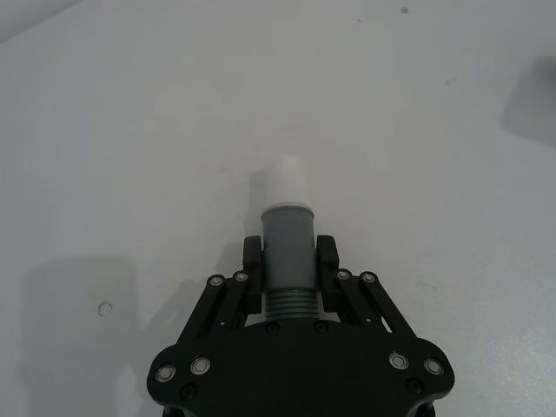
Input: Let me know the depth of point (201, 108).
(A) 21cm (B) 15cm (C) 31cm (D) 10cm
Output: A
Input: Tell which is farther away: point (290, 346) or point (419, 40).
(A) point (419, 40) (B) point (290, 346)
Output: A
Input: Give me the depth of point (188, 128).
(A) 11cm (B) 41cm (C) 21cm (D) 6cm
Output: C
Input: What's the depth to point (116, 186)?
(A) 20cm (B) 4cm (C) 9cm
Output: A
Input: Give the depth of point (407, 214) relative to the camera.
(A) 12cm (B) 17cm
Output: B
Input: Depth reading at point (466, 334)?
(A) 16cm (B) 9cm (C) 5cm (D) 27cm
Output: A
